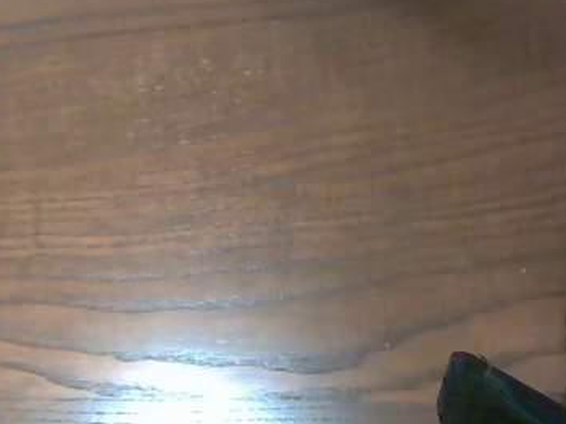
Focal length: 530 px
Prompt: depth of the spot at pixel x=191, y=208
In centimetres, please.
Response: about 27.0 centimetres

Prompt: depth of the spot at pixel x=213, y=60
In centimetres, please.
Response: about 26.7 centimetres

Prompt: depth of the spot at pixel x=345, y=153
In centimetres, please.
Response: about 26.5 centimetres

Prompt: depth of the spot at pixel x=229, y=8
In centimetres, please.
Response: about 26.6 centimetres

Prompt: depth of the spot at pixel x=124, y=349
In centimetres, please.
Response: about 27.4 centimetres

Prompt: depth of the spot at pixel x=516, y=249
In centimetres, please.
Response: about 26.1 centimetres

